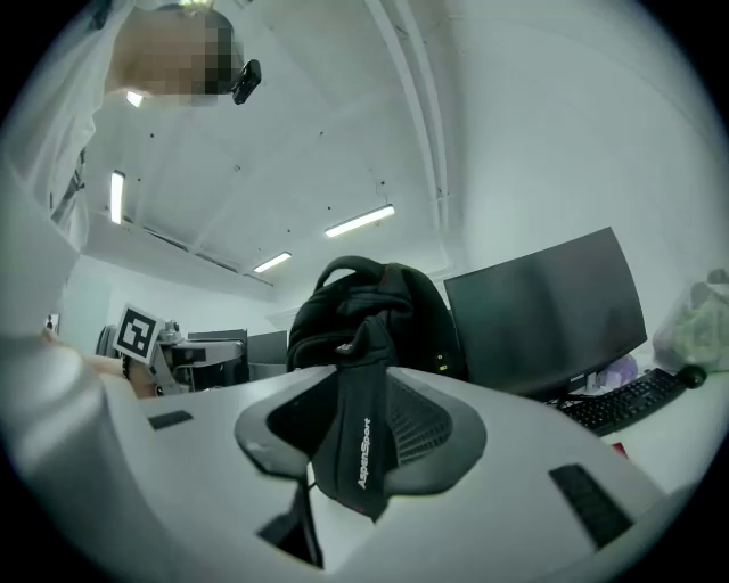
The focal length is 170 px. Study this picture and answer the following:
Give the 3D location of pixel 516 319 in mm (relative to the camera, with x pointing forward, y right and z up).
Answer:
(367, 405, -82)

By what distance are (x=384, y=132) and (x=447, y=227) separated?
178.5 centimetres

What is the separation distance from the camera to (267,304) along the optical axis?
482.4 cm

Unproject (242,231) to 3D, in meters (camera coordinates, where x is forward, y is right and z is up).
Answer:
(2.970, -2.481, 1.155)

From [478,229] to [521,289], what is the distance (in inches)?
82.77

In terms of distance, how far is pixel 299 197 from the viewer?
2.545 m

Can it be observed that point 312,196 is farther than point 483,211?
Yes

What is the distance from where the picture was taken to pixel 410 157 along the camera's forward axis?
2.075 meters

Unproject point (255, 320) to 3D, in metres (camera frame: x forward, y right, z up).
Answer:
(4.343, -3.063, -0.902)

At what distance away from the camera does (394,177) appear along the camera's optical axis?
2.383m

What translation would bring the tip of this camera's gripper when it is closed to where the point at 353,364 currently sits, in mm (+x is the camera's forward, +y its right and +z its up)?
(167, -11, -75)

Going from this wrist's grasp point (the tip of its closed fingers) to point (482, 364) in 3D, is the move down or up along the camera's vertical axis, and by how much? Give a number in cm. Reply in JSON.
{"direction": "down", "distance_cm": 16.2}

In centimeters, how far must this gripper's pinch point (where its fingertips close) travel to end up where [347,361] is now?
19.3

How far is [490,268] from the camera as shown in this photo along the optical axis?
16.14 inches

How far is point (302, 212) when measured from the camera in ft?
9.396

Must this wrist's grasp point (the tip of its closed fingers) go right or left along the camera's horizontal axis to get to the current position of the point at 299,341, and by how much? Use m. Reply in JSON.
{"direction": "left", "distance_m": 0.122}

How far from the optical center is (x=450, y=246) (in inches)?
119.58

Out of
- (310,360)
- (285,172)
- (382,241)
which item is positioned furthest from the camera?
(382,241)

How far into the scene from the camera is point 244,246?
341.4 centimetres

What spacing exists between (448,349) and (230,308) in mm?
5022

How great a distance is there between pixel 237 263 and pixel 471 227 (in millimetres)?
5282

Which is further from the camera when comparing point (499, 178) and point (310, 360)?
point (499, 178)

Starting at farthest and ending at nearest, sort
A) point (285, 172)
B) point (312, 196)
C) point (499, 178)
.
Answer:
point (312, 196) > point (285, 172) > point (499, 178)

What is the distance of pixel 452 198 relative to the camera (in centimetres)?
233.5

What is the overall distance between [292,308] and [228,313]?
1.671 m

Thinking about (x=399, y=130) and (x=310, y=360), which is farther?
(x=399, y=130)

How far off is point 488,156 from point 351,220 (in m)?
1.894
